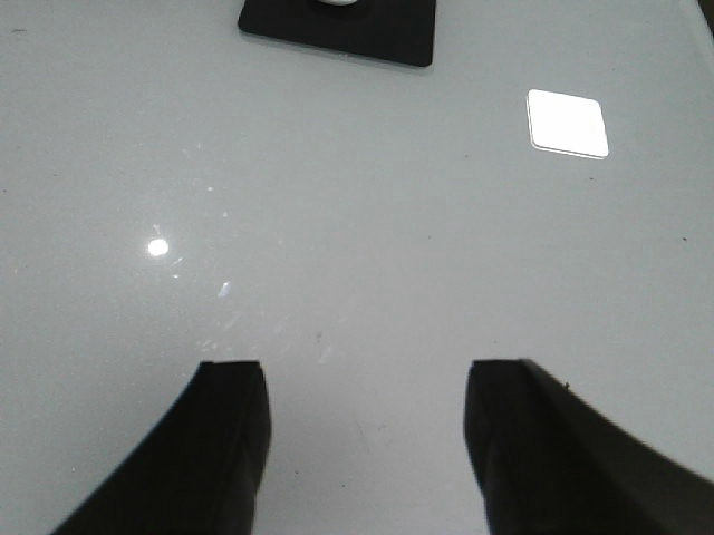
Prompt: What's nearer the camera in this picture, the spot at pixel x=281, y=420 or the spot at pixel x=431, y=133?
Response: Closer: the spot at pixel x=281, y=420

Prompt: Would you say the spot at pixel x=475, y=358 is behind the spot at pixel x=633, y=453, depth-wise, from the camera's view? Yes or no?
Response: yes

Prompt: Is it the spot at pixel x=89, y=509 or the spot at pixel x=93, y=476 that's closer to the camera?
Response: Pretty sure it's the spot at pixel x=89, y=509.

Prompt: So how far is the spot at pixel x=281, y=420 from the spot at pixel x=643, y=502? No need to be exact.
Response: About 25 centimeters, straight-line.

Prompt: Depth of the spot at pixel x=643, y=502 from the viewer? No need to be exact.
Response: Its depth is about 7 centimeters.

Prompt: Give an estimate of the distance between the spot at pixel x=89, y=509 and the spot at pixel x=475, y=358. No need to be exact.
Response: 28 centimeters or so.

